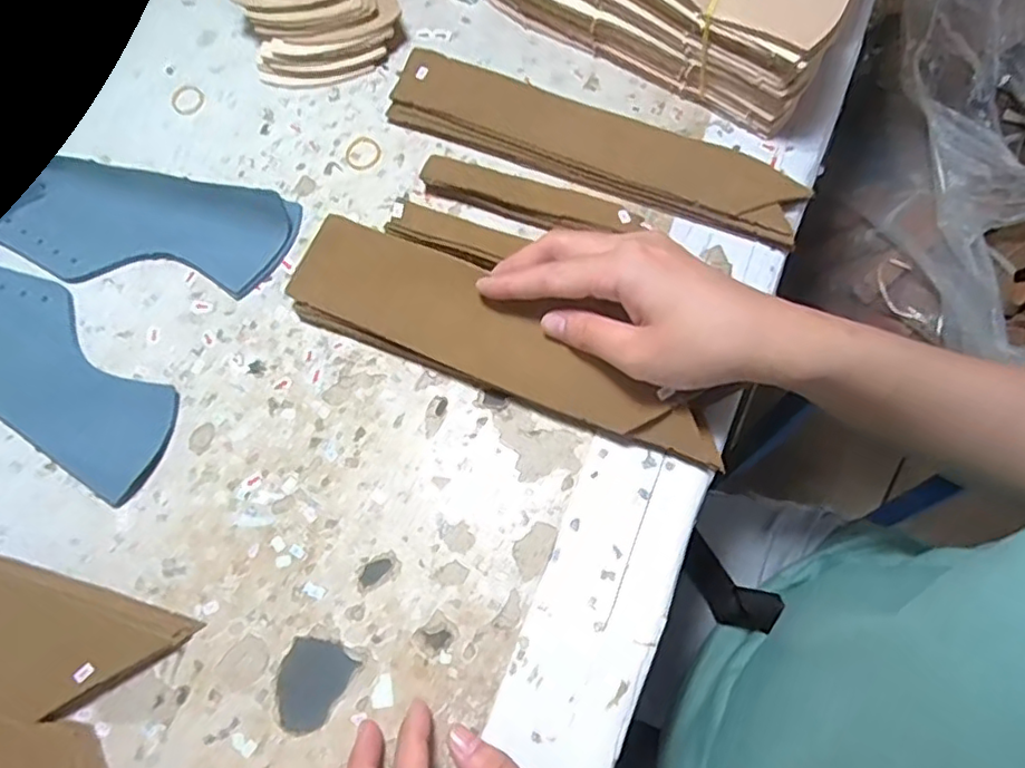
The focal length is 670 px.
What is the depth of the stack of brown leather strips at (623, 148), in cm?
38.6
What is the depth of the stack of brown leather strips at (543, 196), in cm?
38.0
